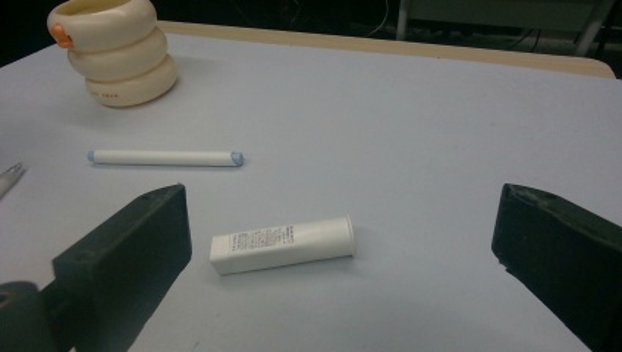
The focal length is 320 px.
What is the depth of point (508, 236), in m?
0.082
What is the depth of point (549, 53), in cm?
159.0
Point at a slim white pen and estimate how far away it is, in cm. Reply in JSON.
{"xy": [163, 157], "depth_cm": 28.0}
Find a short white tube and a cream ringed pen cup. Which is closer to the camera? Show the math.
Short white tube: at (283, 244), depth ≈ 19.1 cm
Cream ringed pen cup: at (113, 49), depth ≈ 31.9 cm
Comparison: 19.1 < 31.9
Closer to the camera: short white tube
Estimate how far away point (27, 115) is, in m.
0.366
